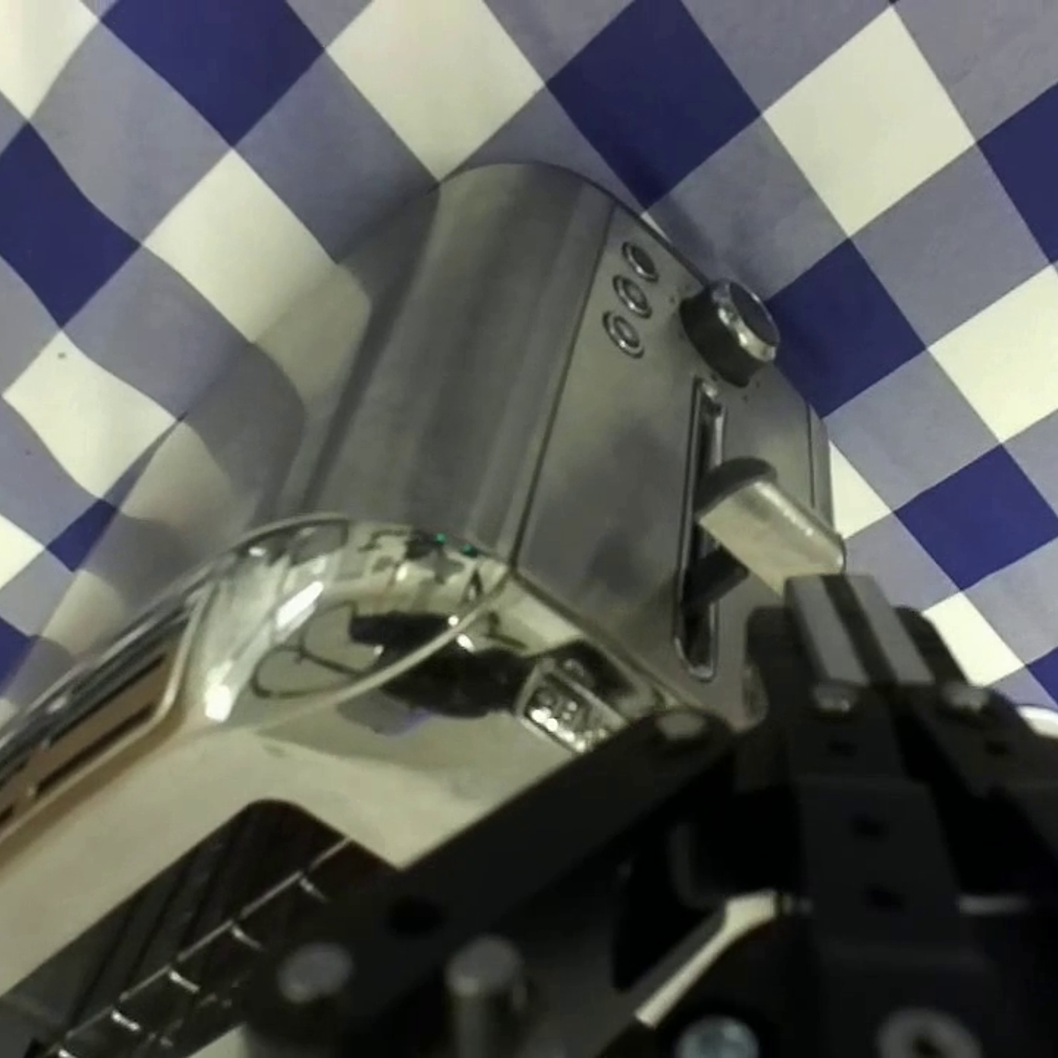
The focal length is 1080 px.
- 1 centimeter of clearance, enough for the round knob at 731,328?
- nope
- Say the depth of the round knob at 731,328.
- 26.4 centimeters
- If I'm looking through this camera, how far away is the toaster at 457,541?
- 17.0 centimeters
